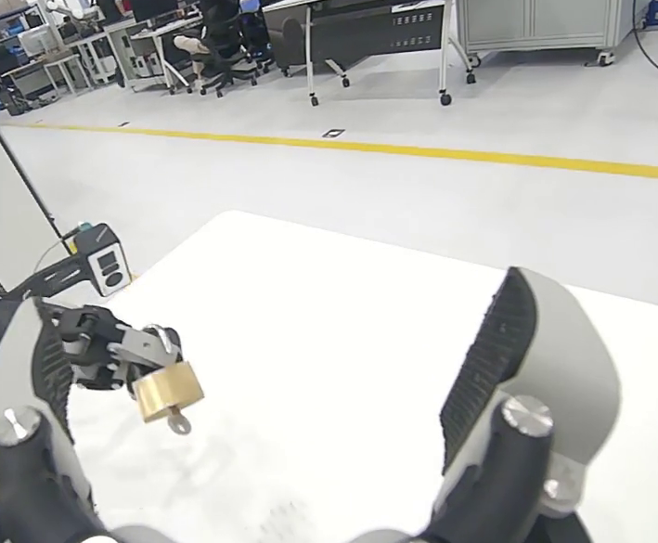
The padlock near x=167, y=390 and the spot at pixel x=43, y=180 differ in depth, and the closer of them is the padlock near x=167, y=390.
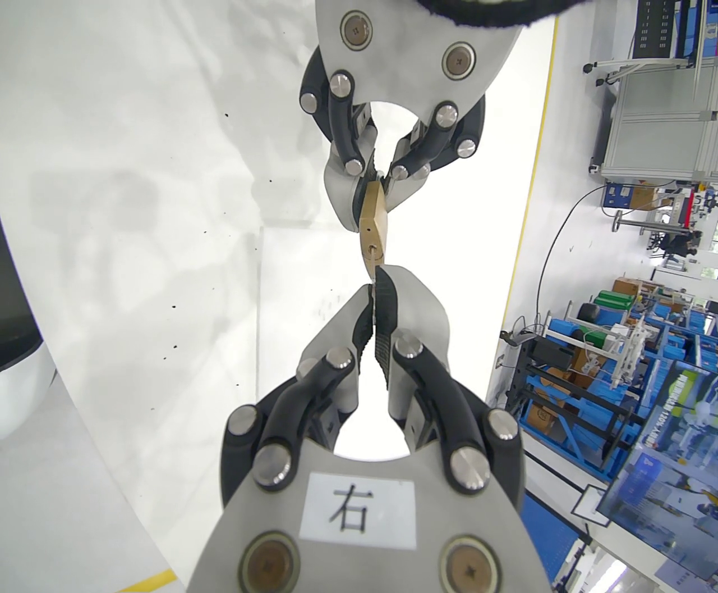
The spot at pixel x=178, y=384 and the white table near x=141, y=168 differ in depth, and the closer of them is the white table near x=141, y=168.
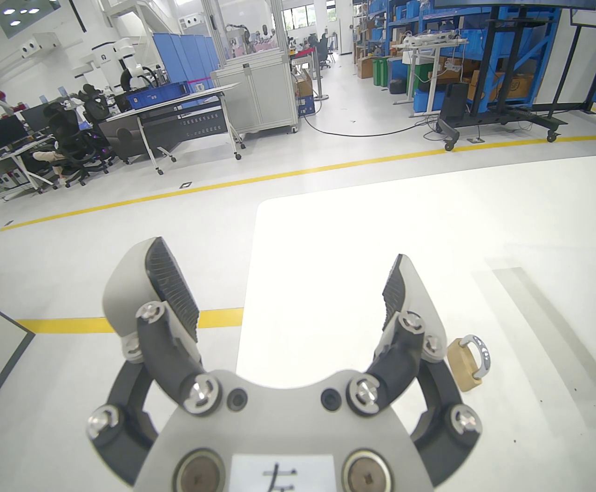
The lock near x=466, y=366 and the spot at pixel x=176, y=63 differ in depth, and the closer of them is the lock near x=466, y=366.
